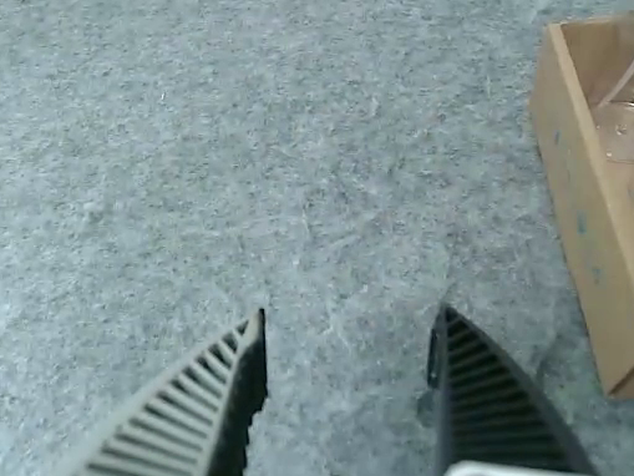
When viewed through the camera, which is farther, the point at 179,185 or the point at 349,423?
the point at 179,185

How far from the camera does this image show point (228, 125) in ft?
1.110

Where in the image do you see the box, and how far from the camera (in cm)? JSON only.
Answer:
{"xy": [587, 223], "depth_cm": 22.7}

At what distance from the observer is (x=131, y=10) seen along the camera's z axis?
0.423 metres

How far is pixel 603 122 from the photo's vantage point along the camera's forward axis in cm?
29.5

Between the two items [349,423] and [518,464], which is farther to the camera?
[349,423]

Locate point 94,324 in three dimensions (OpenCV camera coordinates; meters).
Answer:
(-0.104, 0.041, 0.266)

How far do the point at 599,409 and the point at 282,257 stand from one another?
0.150 meters

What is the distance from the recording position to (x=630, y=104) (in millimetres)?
299

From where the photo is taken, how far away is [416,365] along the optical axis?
23.3 centimetres

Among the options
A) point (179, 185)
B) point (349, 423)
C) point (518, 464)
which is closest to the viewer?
point (518, 464)

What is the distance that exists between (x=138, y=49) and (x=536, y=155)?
274 millimetres

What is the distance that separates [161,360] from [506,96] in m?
0.236

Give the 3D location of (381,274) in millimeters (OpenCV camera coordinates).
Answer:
(30, 17, 262)

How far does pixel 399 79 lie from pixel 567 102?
0.389 feet

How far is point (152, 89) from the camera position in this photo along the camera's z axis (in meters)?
0.366

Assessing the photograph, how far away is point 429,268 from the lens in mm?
262

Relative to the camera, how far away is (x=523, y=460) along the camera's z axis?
8.6cm
